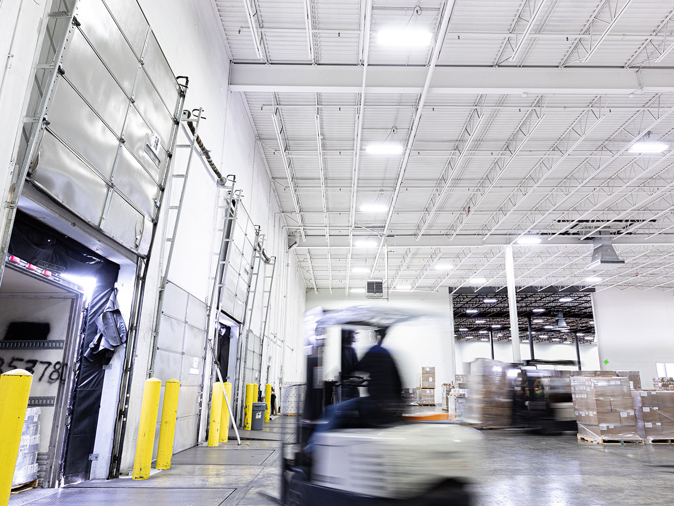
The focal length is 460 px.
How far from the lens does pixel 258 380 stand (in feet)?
51.4

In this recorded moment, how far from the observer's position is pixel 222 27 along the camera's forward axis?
1114 centimetres

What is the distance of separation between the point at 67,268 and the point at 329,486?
4.39 meters

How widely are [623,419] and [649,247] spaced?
612 inches

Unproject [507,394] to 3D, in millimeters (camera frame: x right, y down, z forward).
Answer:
(5363, 4425, 13846)

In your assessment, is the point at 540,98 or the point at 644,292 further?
the point at 644,292

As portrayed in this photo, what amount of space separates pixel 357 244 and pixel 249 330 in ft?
31.2

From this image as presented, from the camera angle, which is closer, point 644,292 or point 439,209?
point 439,209

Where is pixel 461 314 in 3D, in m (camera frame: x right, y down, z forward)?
(10.81, 5.36, 38.59)

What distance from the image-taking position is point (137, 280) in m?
6.78

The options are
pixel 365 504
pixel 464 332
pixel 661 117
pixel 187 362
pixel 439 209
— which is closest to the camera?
pixel 365 504

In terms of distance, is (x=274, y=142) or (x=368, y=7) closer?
(x=368, y=7)

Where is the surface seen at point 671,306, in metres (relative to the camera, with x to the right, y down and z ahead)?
(22.26, 3.55, 29.19)

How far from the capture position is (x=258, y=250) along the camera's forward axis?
1461 cm

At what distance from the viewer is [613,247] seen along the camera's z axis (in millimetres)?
19414

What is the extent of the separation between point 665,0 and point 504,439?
35.7 feet

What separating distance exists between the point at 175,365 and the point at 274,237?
1062 centimetres

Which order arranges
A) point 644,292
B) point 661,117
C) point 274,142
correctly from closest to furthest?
1. point 661,117
2. point 274,142
3. point 644,292

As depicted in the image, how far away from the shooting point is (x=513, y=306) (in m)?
19.4

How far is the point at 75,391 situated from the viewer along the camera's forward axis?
619 cm

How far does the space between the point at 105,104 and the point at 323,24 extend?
6.69 meters

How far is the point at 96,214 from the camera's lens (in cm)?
555

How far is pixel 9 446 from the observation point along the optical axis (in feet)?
11.4
